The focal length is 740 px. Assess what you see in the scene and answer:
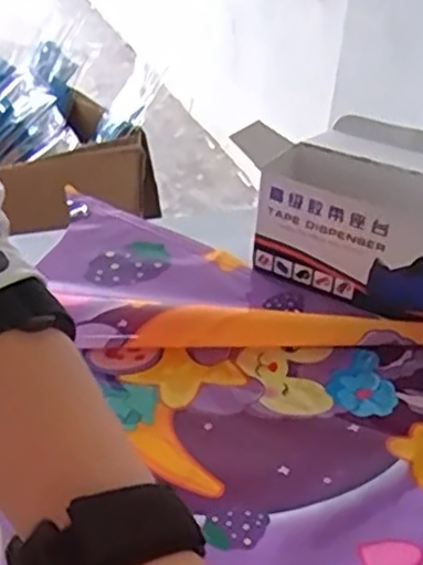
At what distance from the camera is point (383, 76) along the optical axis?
1.308m

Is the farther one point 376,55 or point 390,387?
point 376,55

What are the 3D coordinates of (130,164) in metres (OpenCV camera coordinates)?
(-0.134, -0.195, 1.226)

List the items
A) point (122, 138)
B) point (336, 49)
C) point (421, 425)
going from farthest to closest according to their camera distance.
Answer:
point (336, 49) > point (122, 138) > point (421, 425)

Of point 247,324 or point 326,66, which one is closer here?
point 247,324

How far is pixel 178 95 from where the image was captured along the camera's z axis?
2537 mm

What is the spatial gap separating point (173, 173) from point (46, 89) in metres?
0.761

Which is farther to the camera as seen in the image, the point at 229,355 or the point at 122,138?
the point at 122,138

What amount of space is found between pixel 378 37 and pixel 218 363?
0.909 m

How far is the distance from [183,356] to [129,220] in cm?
24.4

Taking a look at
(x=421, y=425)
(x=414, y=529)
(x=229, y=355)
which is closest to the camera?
(x=414, y=529)

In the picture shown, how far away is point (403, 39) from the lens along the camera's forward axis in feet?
4.036

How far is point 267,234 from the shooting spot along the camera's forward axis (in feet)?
2.276

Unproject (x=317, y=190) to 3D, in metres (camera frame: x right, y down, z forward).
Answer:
(0.091, -0.078, 0.644)

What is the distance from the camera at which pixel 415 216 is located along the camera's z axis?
24.42 inches

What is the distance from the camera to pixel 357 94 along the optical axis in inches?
55.44

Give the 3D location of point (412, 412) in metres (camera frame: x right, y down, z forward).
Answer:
(0.151, 0.099, 0.561)

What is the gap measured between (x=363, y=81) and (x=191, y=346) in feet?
3.019

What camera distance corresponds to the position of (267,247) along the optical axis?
27.63 inches

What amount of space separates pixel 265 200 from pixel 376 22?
0.770 m

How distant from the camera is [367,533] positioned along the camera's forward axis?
0.464 meters

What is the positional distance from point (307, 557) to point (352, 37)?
3.784 ft

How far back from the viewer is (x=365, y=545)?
45.1 centimetres
